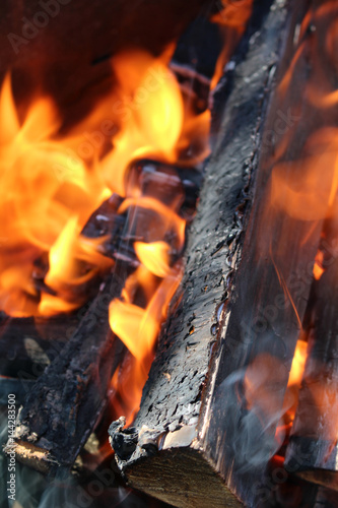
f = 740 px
Prompt: Can you tell me whether the point at (x=309, y=124) or the point at (x=1, y=174) is closer to the camera?
Response: the point at (x=309, y=124)

Prompt: Report the depth value at the charred log at (x=70, y=390). Spell it out.
Response: sixty-five centimetres

Prompt: Give the depth of the point at (x=106, y=417) relative to the camera. Spell it out.
Response: sixty-seven centimetres

Prompt: How far is the point at (x=337, y=305) from where the picture was taken? Spell it out.
Response: seventy centimetres

Prompt: In three-dimensional space, how far apart are the charred log at (x=70, y=390) and the point at (x=1, y=174)? Spell it out.
Response: thirty-one centimetres

